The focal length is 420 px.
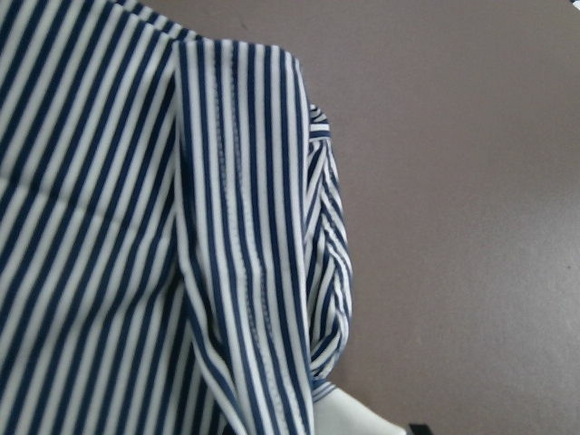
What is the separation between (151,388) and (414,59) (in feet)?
0.751

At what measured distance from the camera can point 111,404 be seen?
160 mm

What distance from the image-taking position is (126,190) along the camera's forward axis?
0.179 meters

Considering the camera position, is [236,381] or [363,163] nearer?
[236,381]

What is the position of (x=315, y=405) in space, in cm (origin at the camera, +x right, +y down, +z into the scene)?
(1.0, 7.9, 17.4)

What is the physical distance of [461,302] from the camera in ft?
0.752

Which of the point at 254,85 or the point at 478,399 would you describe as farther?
the point at 478,399

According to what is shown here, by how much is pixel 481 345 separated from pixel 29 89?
249 millimetres

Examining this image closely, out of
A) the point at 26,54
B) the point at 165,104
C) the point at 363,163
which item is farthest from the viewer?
the point at 363,163

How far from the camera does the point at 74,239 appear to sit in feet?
0.550

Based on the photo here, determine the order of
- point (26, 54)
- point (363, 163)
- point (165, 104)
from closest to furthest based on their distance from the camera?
point (26, 54)
point (165, 104)
point (363, 163)

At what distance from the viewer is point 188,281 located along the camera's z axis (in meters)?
0.173

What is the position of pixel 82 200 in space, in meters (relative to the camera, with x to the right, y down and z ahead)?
(-0.086, -0.006, 0.173)

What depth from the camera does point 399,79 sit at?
0.806 ft

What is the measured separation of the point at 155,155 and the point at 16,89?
0.057m

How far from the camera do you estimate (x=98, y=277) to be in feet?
0.546

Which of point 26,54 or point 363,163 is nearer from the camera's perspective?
point 26,54

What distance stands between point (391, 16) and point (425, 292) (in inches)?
6.52

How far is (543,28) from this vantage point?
0.343 metres

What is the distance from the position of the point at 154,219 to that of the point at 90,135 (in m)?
0.044

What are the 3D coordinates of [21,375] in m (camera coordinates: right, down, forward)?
(-0.099, 0.059, 0.153)

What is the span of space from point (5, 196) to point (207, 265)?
0.082 meters

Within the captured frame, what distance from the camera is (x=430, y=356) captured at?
0.689 ft
